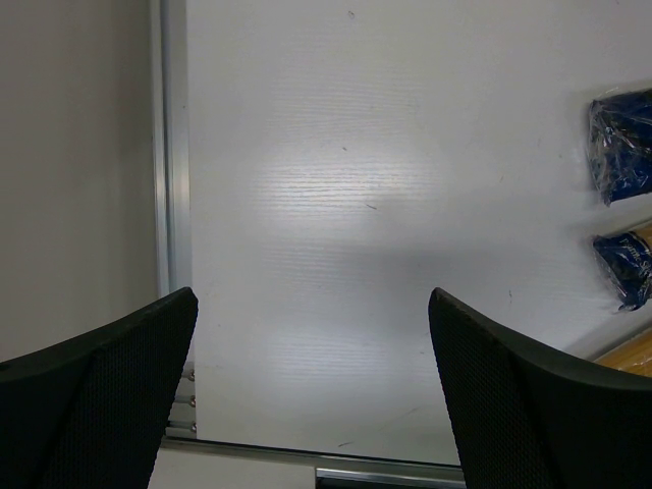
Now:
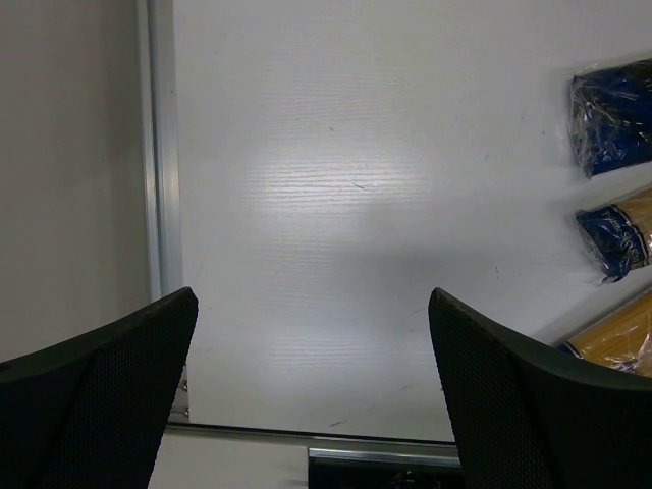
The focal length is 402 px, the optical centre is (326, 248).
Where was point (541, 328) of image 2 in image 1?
hidden
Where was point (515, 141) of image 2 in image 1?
[532, 163]
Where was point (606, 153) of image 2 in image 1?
[626, 180]
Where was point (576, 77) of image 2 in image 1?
[595, 102]
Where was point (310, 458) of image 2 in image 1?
[317, 478]
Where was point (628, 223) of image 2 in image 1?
[647, 252]
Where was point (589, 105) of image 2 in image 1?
[609, 130]
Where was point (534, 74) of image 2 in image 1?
[552, 97]
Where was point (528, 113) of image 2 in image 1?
[545, 136]
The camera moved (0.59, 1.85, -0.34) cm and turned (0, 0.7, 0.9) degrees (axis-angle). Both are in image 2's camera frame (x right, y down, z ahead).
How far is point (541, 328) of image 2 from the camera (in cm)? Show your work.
Match in image 1: hidden, so can't triangulate
Estimated depth: about 35.8 cm
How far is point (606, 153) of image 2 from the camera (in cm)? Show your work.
Match in image 1: (626, 180)
Lens distortion: small
Corrected for the turn = (626, 180) rotated by (0, -0.7, -0.9) degrees = (617, 176)
Shift in y = 176 - 153 = 23 px
Pixels from centre = 176 - 248 = -72 px
Depth = (focal length * move down - pixels from centre * move ahead) / shift = (402 * 1.85 - (-72) * (-0.34)) / 23 = (743.7 - 24.48) / 23 = 719.22 / 23 = 31.3 cm
